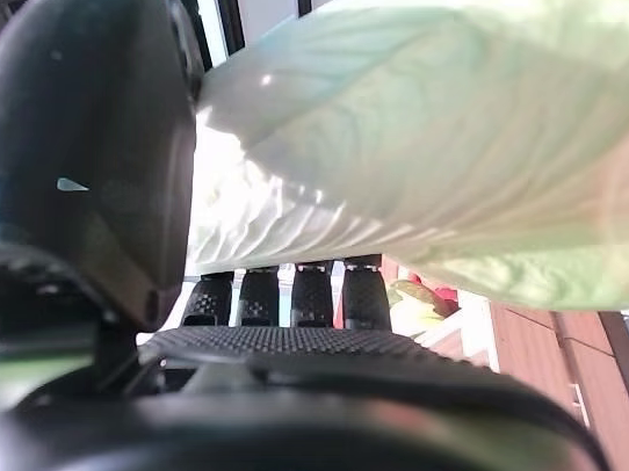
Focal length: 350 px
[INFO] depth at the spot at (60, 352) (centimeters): 4.7
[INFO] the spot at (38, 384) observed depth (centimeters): 4.6
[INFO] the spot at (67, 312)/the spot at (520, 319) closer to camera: spot at (67, 312)
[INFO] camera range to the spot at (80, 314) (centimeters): 4.8
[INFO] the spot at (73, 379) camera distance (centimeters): 4.7
